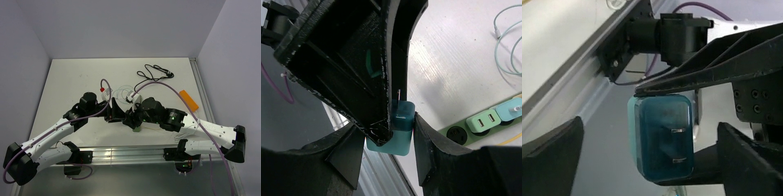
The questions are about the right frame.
Question: Tell me the sideways distance I'd have to cover to line up with the plug located at [660, 134]. Reply in plain English.
Answer: With respect to the gripper tips, the lateral displacement of the plug located at [660, 134] is 0.6cm to the right.

Question: I want to know how far the plug located at [660, 134] is from the camera. Reply in plain English.
Answer: The scene depth at the plug located at [660, 134] is 13.2cm.

